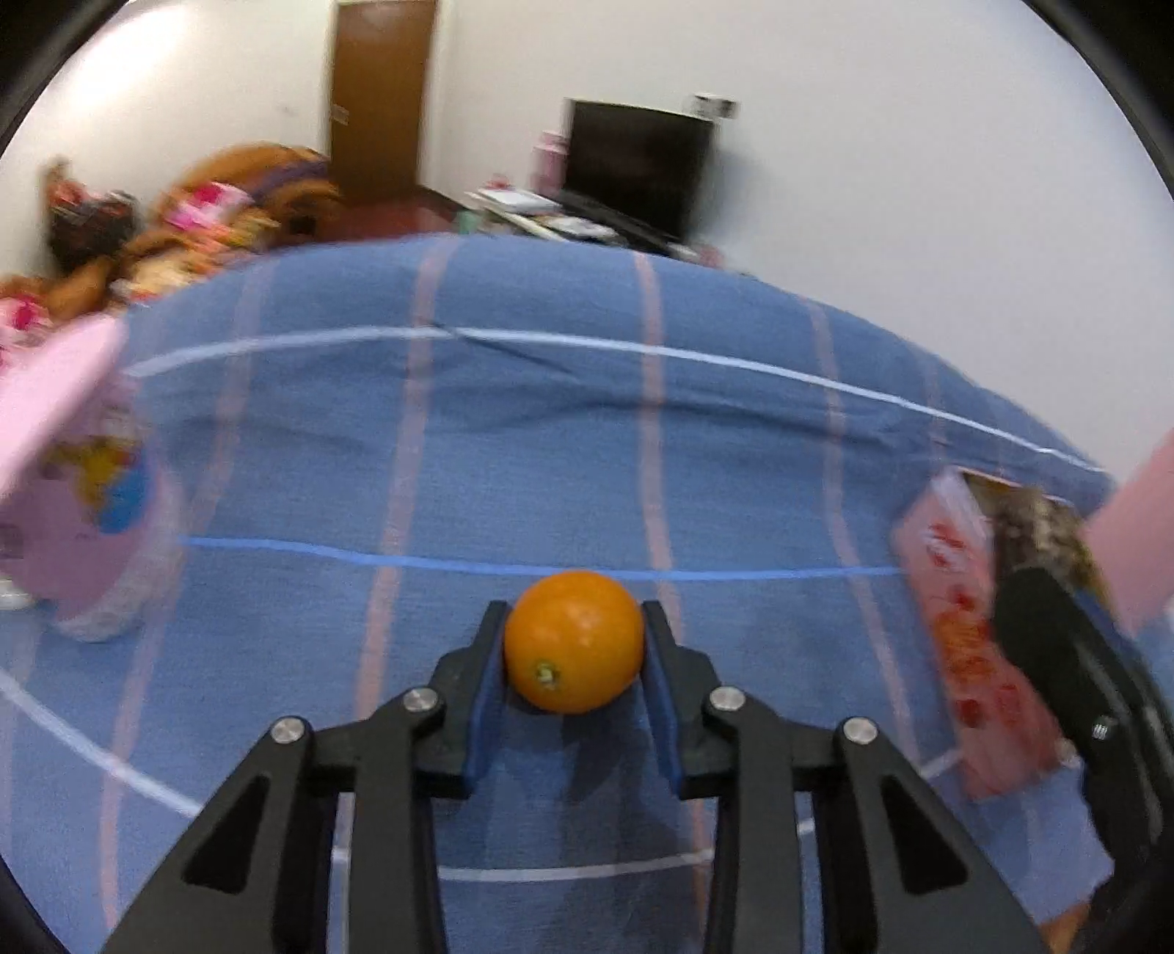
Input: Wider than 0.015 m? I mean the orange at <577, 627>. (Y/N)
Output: Y.
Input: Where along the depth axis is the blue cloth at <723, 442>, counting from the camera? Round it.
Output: ~18 cm.
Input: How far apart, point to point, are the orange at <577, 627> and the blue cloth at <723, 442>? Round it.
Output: ~11 cm.
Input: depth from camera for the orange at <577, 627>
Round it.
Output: ~10 cm.
